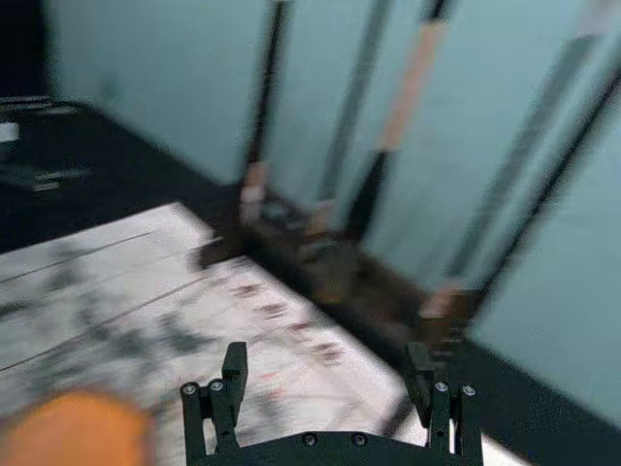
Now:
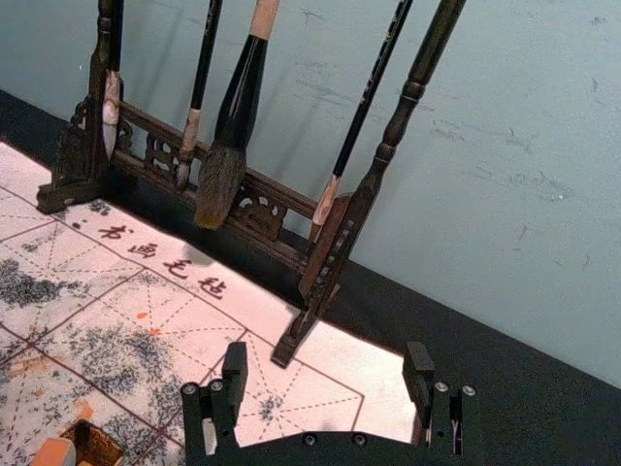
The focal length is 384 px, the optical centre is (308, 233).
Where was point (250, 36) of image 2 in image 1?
[372, 150]
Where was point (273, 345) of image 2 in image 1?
[379, 421]
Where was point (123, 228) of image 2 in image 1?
[259, 286]
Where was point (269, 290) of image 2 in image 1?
[381, 361]
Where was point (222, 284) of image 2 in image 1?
[338, 351]
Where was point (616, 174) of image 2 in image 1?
out of view
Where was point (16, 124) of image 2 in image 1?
[186, 185]
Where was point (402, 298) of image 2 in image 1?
[523, 385]
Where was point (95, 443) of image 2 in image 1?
out of view
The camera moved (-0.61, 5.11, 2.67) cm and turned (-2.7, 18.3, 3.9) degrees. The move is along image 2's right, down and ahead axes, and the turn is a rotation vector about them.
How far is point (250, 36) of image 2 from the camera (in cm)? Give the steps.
Match in image 1: (372, 150)
Lens distortion: small
With the camera's turn undone = (372, 150) rotated by (2.7, -18.3, -3.9) degrees = (242, 131)
Shift in y = 131 - 36 = 95 px
Pixels from centre = 131 - 233 = -102 px
Depth = (focal length * move down - pixels from centre * move ahead) / shift = (384 * 5.11 - (-102) * 2.67) / 95 = (1962.24 - (-272.34)) / 95 = 2234.58 / 95 = 23.5 cm
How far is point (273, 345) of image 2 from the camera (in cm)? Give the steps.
Match in image 1: (379, 421)
Lens distortion: small
With the camera's turn undone = (379, 421) rotated by (2.7, -18.3, -3.9) degrees = (267, 396)
Shift in y = 396 - 345 = 51 px
Pixels from centre = 396 - 233 = 163 px
Depth = (focal length * move down - pixels from centre * move ahead) / shift = (384 * 5.11 - 163 * 2.67) / 51 = (1962.24 - 435.21) / 51 = 1527.03 / 51 = 29.9 cm
